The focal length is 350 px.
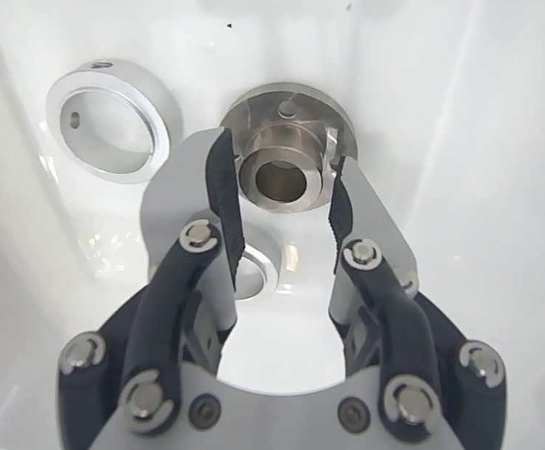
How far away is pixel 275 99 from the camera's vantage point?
0.12 meters

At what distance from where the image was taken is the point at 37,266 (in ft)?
0.73

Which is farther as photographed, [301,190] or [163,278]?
[301,190]

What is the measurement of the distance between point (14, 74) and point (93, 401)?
0.13 meters

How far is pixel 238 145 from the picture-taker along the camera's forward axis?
129 millimetres

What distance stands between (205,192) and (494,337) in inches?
8.21

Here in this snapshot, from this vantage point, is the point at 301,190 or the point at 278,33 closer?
the point at 278,33

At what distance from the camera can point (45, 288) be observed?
238mm

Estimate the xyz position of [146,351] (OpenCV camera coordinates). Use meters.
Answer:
(-0.025, 0.024, 0.072)

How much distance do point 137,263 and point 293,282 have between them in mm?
90

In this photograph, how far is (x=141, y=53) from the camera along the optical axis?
12.0cm

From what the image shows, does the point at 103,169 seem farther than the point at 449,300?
No

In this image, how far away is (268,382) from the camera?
0.29 meters

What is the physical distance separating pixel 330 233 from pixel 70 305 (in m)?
0.19

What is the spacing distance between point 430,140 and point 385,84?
0.03 meters

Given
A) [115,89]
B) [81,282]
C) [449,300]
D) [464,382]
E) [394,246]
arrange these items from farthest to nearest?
1. [81,282]
2. [449,300]
3. [115,89]
4. [394,246]
5. [464,382]

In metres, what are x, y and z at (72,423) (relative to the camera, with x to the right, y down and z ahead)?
(-0.036, 0.036, 0.068)

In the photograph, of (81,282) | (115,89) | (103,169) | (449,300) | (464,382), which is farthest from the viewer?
(81,282)

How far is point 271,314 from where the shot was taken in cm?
22.6

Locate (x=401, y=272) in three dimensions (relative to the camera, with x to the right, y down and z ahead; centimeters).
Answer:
(3.3, 1.2, 9.1)

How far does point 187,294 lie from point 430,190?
11.4 cm

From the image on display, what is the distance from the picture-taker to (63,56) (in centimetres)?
12.5

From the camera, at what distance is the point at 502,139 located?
0.13 meters
